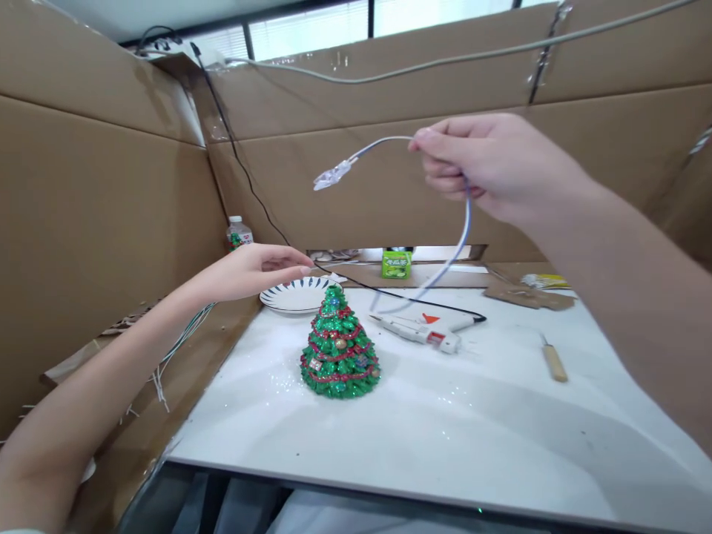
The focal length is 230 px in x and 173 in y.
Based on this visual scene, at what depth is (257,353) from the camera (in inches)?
13.06

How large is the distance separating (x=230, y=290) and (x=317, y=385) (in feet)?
0.62

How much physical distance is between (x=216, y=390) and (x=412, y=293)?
1.371ft

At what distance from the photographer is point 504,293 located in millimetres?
529

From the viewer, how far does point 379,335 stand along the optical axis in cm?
38.9

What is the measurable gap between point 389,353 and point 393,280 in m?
0.29

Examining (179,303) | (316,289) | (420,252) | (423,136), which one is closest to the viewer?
(179,303)

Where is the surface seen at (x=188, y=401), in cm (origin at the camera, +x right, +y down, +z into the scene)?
(-19.8, 21.4, 23.9)

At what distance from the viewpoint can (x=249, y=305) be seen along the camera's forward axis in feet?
1.49

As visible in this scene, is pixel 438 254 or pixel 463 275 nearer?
pixel 463 275

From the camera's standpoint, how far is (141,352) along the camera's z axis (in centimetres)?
16.6

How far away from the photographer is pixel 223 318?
0.40 metres

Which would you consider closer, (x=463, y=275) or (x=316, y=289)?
(x=316, y=289)

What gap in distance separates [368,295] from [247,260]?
13.51 inches

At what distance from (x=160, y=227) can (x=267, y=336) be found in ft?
1.18

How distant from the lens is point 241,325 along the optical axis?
392mm

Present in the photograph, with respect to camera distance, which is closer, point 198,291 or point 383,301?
point 198,291

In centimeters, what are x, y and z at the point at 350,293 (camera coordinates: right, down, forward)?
(-1.6, 8.0, 52.7)

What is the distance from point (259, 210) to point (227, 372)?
526 millimetres

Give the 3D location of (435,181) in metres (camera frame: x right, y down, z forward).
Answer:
(0.062, -0.092, 0.211)

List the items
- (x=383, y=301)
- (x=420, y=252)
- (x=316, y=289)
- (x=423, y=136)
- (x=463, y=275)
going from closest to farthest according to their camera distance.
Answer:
(x=423, y=136)
(x=383, y=301)
(x=316, y=289)
(x=463, y=275)
(x=420, y=252)

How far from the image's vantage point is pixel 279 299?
0.48 metres

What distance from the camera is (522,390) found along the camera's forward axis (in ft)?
0.98
